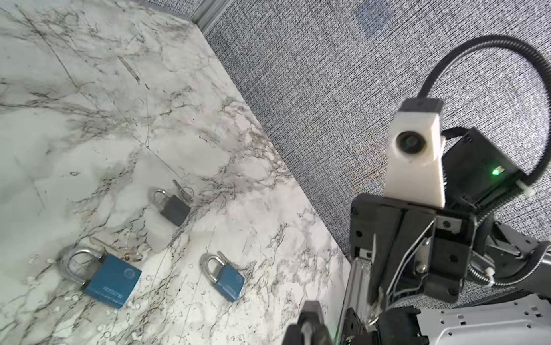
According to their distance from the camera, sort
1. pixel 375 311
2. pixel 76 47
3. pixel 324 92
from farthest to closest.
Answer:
pixel 324 92
pixel 76 47
pixel 375 311

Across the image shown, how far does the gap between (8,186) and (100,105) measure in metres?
0.14

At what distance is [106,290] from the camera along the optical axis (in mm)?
256

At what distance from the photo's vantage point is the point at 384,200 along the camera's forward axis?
0.23 m

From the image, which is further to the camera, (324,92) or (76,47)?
(324,92)

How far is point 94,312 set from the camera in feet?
0.83

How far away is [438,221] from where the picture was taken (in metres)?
0.21

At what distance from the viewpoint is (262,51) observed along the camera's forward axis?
725mm

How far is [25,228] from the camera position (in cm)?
25.2

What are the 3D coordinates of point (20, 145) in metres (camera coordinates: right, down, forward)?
(-0.237, -0.023, 0.283)

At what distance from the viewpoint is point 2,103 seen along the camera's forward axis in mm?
293

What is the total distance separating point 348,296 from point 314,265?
12.7 cm

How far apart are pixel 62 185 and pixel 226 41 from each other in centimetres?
58.1

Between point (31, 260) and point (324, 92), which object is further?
point (324, 92)

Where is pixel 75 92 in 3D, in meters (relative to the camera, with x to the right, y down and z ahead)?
(-0.237, -0.088, 0.357)

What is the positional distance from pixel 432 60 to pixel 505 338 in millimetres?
519

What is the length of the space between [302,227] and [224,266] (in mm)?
266

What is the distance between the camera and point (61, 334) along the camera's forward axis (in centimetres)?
23.0

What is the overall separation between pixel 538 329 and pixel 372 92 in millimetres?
517

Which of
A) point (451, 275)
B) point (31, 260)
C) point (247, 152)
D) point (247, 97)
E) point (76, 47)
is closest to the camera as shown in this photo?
point (451, 275)

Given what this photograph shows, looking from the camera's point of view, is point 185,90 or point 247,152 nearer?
point 185,90

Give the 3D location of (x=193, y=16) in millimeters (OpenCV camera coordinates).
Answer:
(-201, -371, 733)

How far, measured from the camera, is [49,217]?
0.880ft
